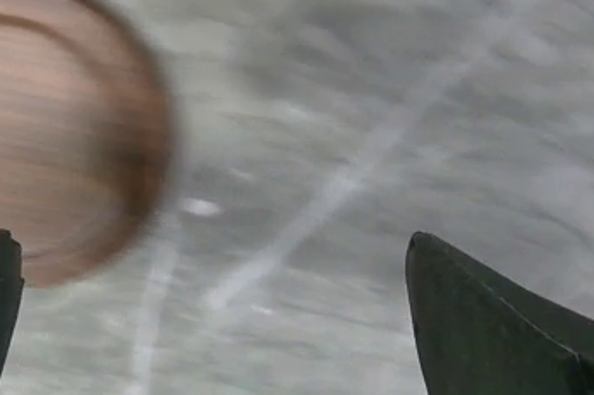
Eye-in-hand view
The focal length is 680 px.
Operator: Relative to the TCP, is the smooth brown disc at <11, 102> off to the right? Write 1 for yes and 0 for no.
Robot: 0
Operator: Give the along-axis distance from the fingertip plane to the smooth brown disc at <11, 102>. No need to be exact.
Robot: 2 inches
